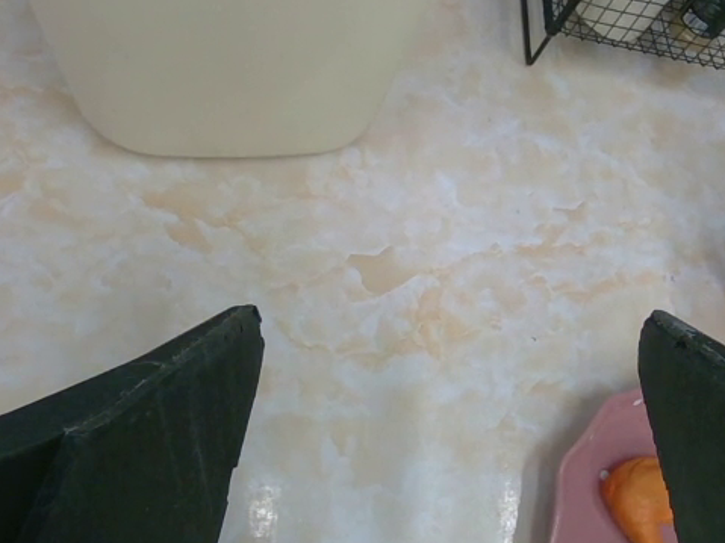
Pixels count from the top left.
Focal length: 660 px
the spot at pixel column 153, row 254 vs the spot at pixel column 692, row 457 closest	the spot at pixel column 692, row 457
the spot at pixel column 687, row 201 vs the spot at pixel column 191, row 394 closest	the spot at pixel column 191, row 394
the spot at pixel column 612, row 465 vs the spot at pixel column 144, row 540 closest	the spot at pixel column 144, row 540
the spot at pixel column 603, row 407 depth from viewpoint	0.38 m
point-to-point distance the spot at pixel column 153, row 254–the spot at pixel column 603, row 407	0.28 m
